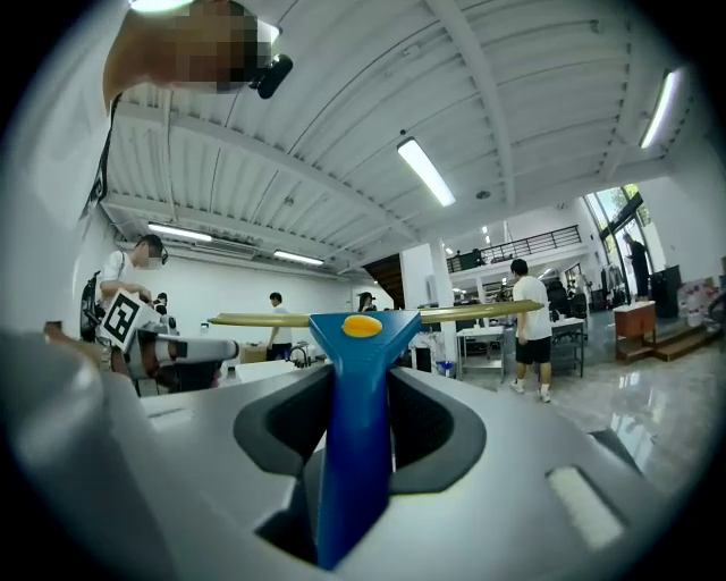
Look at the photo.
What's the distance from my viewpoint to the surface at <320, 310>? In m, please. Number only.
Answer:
5.38
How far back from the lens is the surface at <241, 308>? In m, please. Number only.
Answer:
3.77
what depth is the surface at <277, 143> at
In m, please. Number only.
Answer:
1.40
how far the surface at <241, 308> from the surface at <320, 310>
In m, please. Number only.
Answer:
2.35
